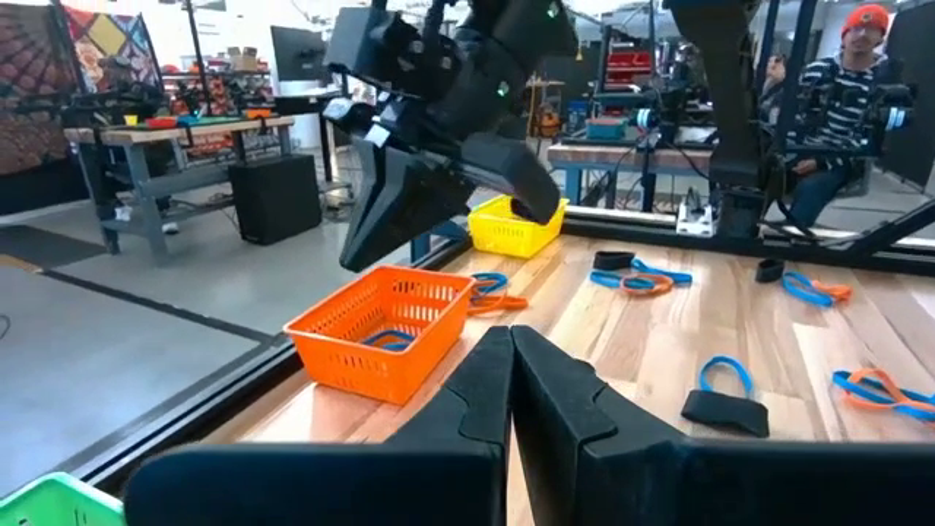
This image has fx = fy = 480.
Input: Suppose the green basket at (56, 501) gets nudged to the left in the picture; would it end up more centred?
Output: No.
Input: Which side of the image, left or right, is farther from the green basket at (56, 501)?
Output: Right.
